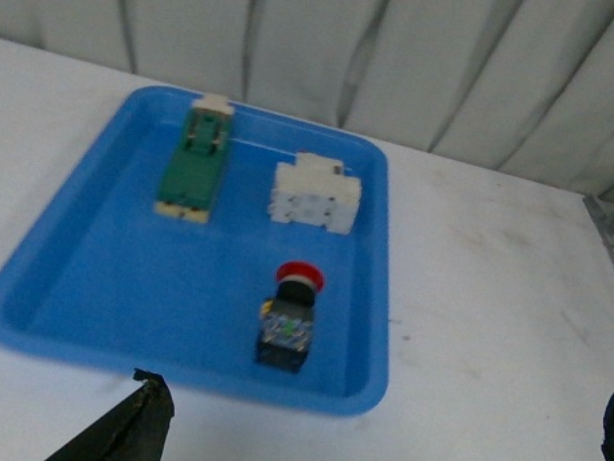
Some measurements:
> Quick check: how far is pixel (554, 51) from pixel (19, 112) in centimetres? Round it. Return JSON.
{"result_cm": 52}
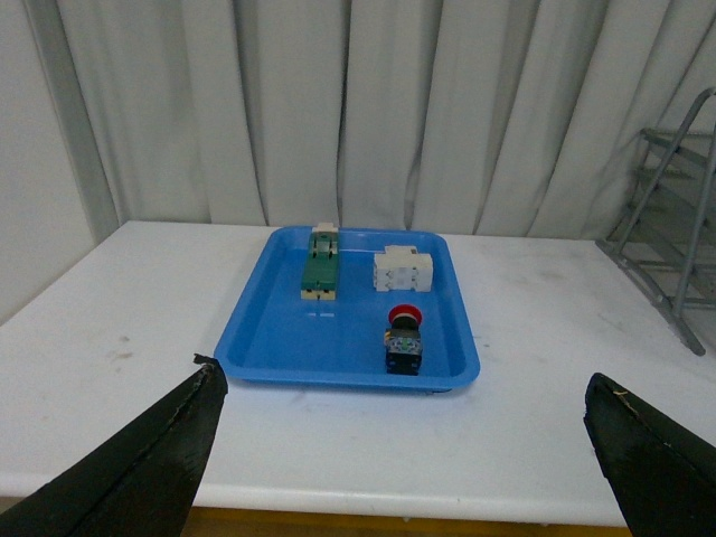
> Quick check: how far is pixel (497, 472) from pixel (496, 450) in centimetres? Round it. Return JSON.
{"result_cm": 2}
